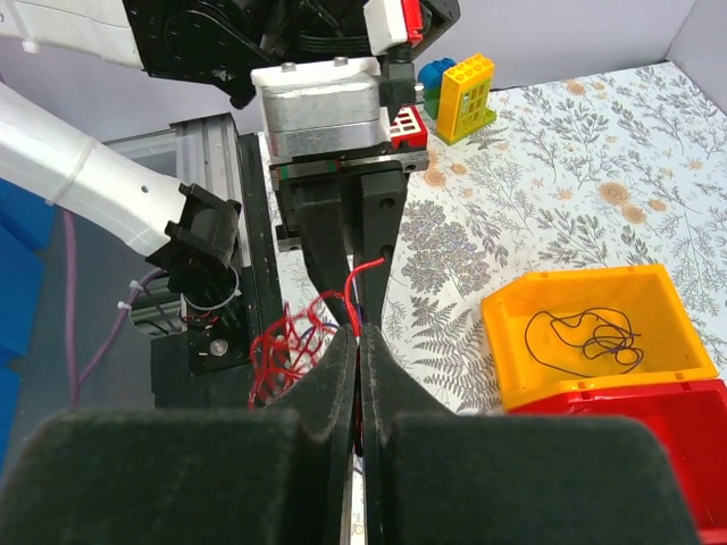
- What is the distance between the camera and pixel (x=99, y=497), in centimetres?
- Looks like 3.0 centimetres.
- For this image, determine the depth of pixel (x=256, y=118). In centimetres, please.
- Approximately 70.5 centimetres.
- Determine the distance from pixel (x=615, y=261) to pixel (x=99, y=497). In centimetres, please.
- Straight line: 60.7 centimetres.
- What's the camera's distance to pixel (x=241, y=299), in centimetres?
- Pixel (x=241, y=299) sits about 52.8 centimetres away.
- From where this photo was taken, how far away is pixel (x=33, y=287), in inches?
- The depth is 21.0 inches.
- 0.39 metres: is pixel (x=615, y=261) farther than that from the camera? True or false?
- True.
